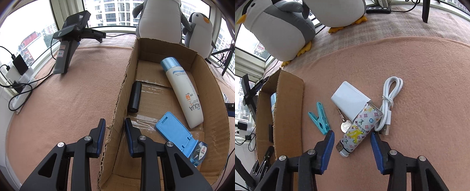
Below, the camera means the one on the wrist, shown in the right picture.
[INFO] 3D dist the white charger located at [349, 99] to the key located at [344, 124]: 38 mm.
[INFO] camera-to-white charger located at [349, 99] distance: 126 mm.
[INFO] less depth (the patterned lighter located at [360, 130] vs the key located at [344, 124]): The patterned lighter.
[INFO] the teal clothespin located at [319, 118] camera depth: 149 mm.
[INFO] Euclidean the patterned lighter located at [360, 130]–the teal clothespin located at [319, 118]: 71 mm.
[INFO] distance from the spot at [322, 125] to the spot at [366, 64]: 117 mm.
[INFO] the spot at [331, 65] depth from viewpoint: 187 mm.
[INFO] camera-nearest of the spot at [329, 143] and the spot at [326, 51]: The spot at [329, 143].
